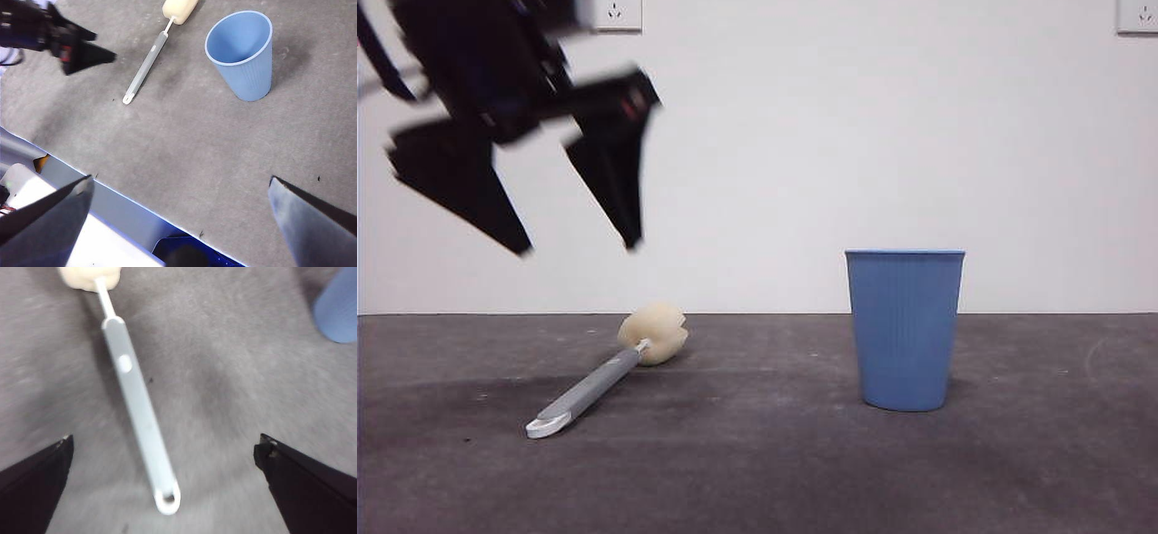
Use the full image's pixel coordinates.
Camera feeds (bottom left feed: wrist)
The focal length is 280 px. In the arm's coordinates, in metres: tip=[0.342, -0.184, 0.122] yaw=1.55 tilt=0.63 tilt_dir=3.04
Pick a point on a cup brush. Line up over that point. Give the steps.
Cup brush: at (140, 413)
Going straight down, the gripper lands at: (159, 452)
Offset right in the image: about -0.016 m
Offset up in the image: about 0.033 m
Image right, in the arm's axes = (cos(yaw), sin(yaw)) = (cos(1.55), sin(1.55)) = (0.021, 1.000)
Image up, in the arm's axes = (-sin(yaw), cos(yaw)) = (-1.000, 0.021)
Move = offset right * image right + offset up * image up = -0.016 * (0.021, 1.000) + 0.033 * (-1.000, 0.021) = (-0.033, -0.015) m
Goal = tip + move = (0.342, -0.184) + (-0.033, -0.015) = (0.309, -0.199) m
Length of the move = sqrt((-0.033)^2 + (-0.015)^2) = 0.036 m
Already lined up (within 0.02 m)? 0.036 >= 0.02, so no
